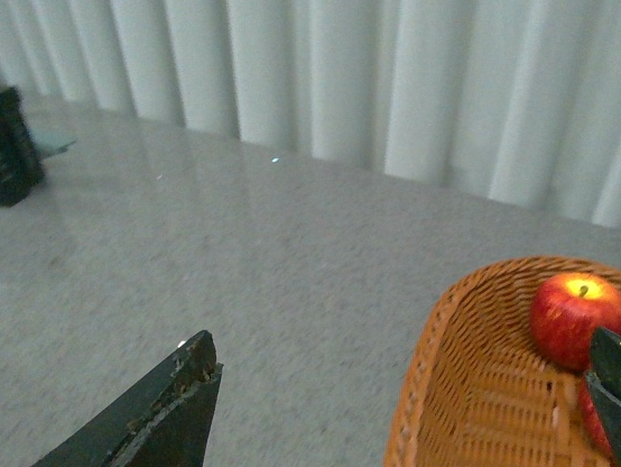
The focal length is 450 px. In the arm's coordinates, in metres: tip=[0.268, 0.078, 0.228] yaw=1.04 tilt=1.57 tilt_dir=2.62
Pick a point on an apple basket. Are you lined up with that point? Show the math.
Apple basket: at (487, 431)
Where the gripper would land if it went straight down: below the image
Error right in the image ≈ 0.092 m
Error up in the image ≈ 0.127 m
Image right, in the arm's axes = (cos(yaw), sin(yaw)) = (cos(1.04), sin(1.04)) = (0.506, 0.862)
Image up, in the arm's axes = (-sin(yaw), cos(yaw)) = (-0.862, 0.506)
Move = error right × image right + error up × image up = 0.092 × (0.506, 0.862) + 0.127 × (-0.862, 0.506) = (-0.063, 0.144) m
Goal = tip + move = (0.268, 0.078) + (-0.063, 0.144) = (0.205, 0.222) m
Distance to move = √((-0.063)² + 0.144²) = 0.157 m
Lined up (within 0.02 m)? 0.157 ≥ 0.02, so no
